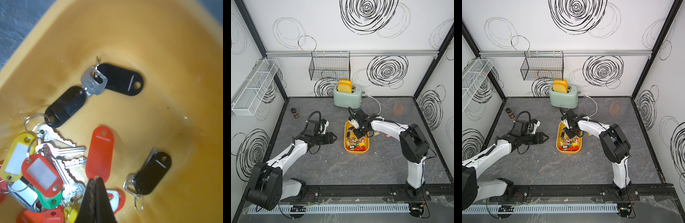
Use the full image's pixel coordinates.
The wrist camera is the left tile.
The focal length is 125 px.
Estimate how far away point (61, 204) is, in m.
0.137
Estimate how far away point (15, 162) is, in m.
0.128
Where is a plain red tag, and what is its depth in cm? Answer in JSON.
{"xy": [99, 154], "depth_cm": 11.5}
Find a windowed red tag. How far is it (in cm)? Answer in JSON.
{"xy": [41, 174], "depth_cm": 12.2}
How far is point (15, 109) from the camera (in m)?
0.095
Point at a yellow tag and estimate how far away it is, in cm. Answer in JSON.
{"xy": [16, 156], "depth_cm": 12.8}
